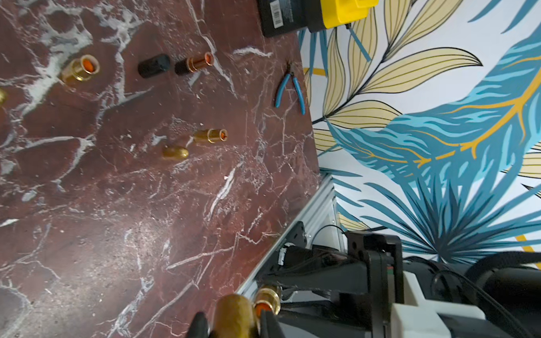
(1) Does the camera see the spot at x=173, y=56 from a shorter distance than the spot at x=406, y=82? Yes or no?
Solution: Yes.
(2) How far is the spot at x=161, y=64 to the spot at x=178, y=291? No need to be exact.
Solution: 305 millimeters.
(3) Is the spot at x=287, y=105 farther from the camera than the spot at x=309, y=115? Yes or no?
Solution: No.
